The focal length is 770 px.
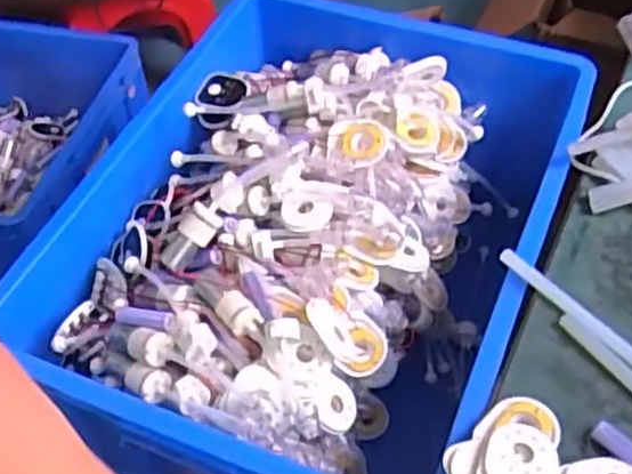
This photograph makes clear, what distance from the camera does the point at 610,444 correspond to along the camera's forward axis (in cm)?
51.8

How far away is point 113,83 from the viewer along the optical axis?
1.217m

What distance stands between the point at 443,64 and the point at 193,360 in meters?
0.406

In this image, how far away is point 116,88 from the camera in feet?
4.012

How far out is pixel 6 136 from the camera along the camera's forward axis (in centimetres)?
130.2

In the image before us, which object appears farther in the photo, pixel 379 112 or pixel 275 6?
pixel 275 6

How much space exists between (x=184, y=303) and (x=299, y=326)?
101mm

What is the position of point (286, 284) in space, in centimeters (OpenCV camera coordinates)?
(-2.5, 4.1, 66.1)

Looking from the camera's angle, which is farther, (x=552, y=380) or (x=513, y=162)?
(x=513, y=162)

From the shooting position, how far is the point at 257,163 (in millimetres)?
705

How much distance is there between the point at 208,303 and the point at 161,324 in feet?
0.137

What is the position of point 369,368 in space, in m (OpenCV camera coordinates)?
(0.048, 0.118, 0.688)

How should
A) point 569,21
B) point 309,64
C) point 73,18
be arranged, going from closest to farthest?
1. point 309,64
2. point 569,21
3. point 73,18

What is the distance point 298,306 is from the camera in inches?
25.04

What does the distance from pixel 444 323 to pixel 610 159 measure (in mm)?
264

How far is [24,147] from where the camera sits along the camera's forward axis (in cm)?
127.8

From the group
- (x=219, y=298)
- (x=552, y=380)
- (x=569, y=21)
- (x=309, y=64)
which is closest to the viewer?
(x=552, y=380)

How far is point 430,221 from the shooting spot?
82.5 centimetres

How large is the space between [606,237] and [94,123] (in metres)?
0.805

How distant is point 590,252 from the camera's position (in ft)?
2.119

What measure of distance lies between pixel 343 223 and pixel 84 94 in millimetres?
834

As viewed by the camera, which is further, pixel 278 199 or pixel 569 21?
pixel 569 21

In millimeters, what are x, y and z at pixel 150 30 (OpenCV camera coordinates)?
(-437, -543, 2018)
